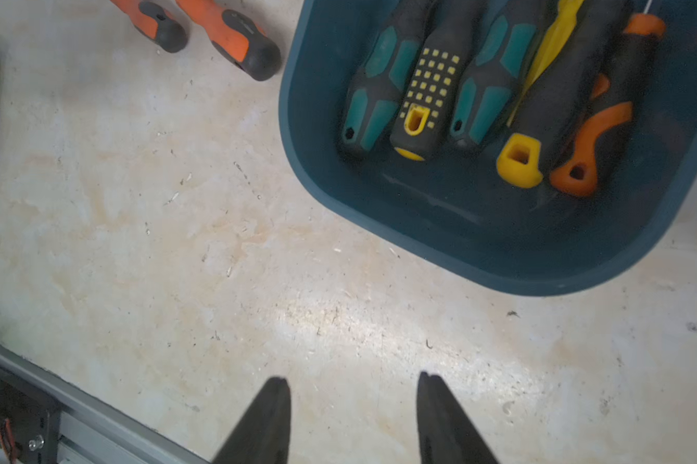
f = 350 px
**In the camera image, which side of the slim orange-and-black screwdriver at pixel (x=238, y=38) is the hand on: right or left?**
right

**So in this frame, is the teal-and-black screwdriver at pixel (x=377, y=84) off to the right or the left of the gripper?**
right

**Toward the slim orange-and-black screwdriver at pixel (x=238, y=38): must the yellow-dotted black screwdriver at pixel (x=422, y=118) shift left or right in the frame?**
left

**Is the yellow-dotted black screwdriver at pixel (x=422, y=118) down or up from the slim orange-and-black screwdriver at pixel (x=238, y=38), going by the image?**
down

